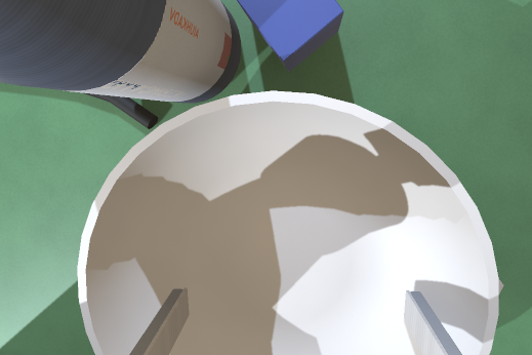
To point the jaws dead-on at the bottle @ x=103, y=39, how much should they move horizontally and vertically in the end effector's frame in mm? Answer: 33 left, then 86 up
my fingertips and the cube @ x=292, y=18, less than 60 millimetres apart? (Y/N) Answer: N
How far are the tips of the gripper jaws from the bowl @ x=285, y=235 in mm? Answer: 26
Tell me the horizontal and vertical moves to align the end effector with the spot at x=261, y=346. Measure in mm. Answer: 15 left, then 30 down
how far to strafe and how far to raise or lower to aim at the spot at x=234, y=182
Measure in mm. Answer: 25 left, then 45 up
